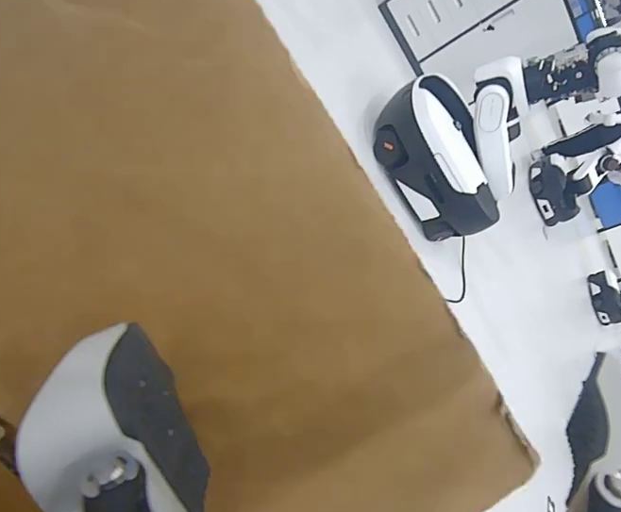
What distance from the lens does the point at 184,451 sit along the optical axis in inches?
4.11

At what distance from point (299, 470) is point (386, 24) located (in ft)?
9.385

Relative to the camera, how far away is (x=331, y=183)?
0.123m

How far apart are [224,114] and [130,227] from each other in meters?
0.035

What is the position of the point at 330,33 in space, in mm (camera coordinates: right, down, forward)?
(94, -959, 2134)

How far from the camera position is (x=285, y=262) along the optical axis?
4.93 inches

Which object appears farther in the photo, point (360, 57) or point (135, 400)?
point (360, 57)

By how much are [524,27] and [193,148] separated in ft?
8.927

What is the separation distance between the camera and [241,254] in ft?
0.403

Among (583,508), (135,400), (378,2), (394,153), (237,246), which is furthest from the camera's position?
(378,2)

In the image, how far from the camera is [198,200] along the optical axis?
0.389 feet

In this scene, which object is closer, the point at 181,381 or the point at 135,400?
the point at 135,400

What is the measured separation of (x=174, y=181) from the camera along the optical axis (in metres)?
0.117

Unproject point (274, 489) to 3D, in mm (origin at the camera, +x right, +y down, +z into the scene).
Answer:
(-13, 77, 140)

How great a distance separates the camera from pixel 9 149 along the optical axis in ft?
0.367

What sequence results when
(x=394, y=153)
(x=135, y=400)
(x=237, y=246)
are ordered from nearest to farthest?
(x=135, y=400), (x=237, y=246), (x=394, y=153)

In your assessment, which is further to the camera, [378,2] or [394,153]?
[378,2]

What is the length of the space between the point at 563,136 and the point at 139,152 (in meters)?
4.859

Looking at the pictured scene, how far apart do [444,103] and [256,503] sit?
2076 millimetres

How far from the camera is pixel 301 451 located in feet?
0.454

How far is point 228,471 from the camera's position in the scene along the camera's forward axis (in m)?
0.137

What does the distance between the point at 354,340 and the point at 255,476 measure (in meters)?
0.056

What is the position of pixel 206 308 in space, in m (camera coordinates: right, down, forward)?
(-0.028, 0.014, 0.124)
